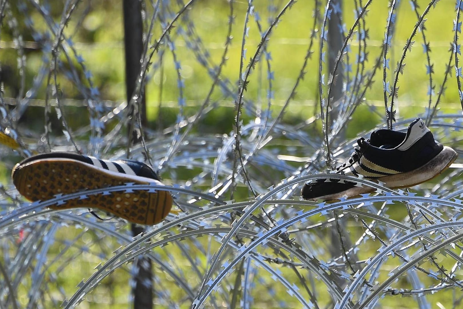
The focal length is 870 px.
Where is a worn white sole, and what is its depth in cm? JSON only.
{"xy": [405, 176], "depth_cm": 145.8}
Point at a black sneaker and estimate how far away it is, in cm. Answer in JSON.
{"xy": [92, 177], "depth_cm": 146.3}
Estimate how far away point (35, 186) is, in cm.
147.2
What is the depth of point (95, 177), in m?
1.46
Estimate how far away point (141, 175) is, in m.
1.51
